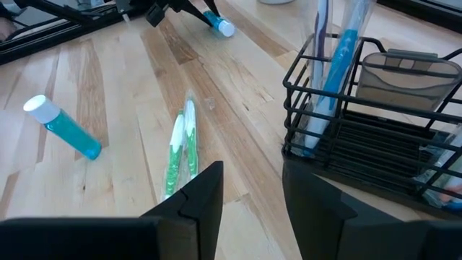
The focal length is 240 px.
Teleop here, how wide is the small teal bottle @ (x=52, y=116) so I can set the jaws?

The small teal bottle @ (x=52, y=116) is approximately 2.3 centimeters in width.

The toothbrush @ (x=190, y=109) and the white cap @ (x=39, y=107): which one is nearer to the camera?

Of the two, the toothbrush @ (x=190, y=109) and the white cap @ (x=39, y=107), the one nearest the camera is the white cap.

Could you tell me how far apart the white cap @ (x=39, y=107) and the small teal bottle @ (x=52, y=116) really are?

Measured in 3D, the distance from the white cap @ (x=39, y=107) to the small teal bottle @ (x=52, y=116) is 1.5 centimeters.

